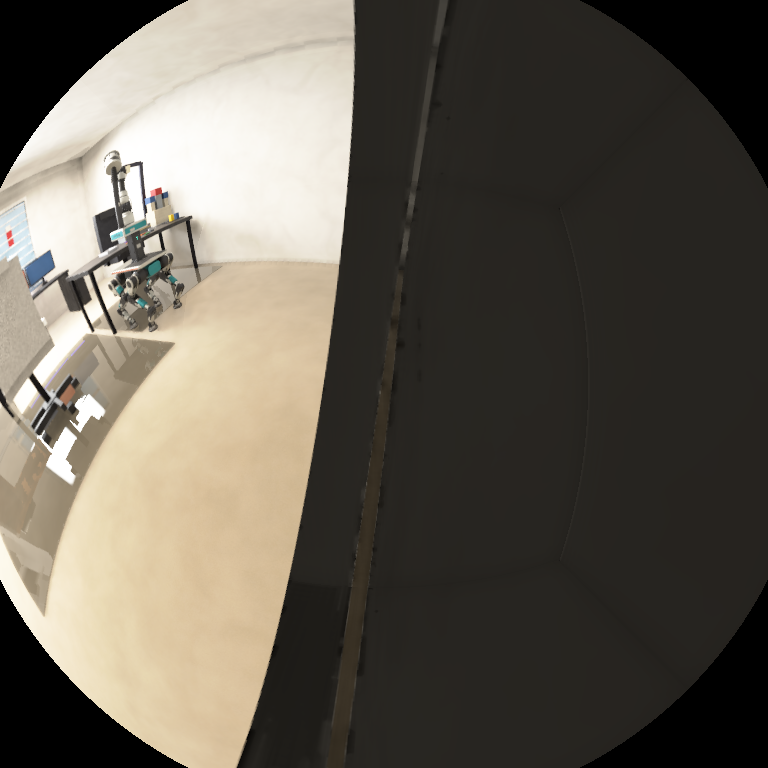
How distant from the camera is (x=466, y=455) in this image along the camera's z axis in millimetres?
145

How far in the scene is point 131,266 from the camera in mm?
1225

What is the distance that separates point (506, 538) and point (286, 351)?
65.29 inches

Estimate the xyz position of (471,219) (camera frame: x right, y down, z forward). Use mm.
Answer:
(76, -142, 185)

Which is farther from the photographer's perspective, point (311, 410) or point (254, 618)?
point (311, 410)

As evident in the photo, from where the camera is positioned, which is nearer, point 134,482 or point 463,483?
point 463,483

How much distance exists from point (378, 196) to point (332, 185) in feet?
9.53

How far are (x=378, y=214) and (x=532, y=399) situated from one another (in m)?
0.08

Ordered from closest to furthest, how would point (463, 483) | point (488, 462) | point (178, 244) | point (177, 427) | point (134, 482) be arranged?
point (488, 462) → point (463, 483) → point (134, 482) → point (177, 427) → point (178, 244)

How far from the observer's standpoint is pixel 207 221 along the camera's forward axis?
89.98 inches

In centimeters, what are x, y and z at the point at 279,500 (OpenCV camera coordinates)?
(-42.8, 47.7, 93.2)

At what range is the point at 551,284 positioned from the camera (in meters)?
0.08

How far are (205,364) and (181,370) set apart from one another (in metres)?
0.19

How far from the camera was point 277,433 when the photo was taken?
3.791 feet

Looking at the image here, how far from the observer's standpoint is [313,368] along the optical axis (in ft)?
4.89

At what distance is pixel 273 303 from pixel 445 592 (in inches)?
88.80

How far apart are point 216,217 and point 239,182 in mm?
562

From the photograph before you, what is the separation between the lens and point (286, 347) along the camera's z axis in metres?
1.60

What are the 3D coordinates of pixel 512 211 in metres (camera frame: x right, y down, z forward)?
(0.069, -0.093, 0.106)

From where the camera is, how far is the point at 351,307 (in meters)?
0.03

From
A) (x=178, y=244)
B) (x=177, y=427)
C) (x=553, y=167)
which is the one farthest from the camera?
(x=178, y=244)

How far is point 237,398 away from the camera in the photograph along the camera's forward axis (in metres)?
1.26

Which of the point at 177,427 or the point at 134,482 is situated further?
the point at 177,427
